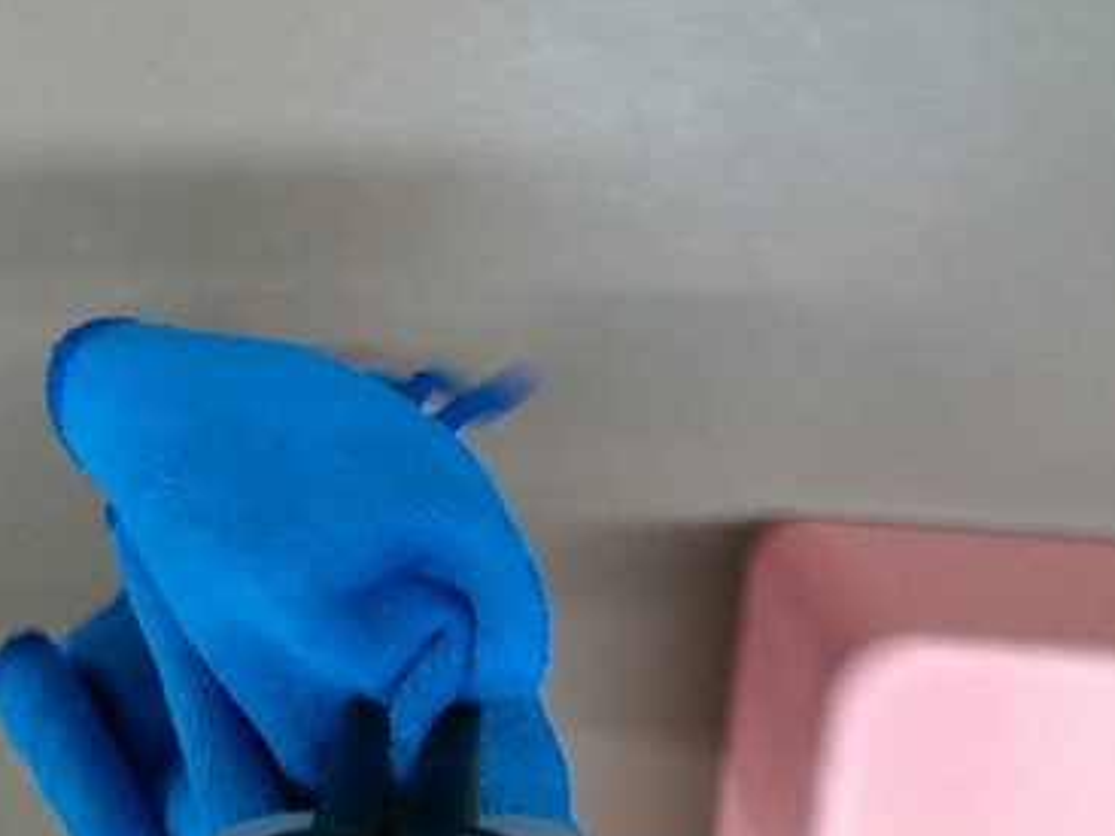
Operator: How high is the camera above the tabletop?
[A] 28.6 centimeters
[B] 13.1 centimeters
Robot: A
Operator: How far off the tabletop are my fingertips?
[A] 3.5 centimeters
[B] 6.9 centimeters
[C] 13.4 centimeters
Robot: C
